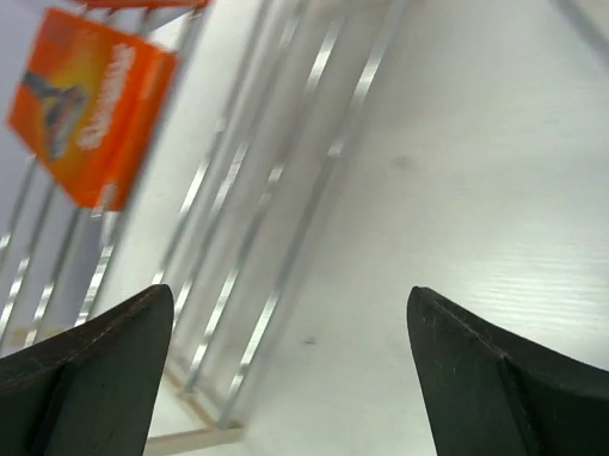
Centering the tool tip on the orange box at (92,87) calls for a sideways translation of 11 centimetres to the left.
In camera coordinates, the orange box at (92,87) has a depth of 28 centimetres.
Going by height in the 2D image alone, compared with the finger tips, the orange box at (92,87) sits higher.
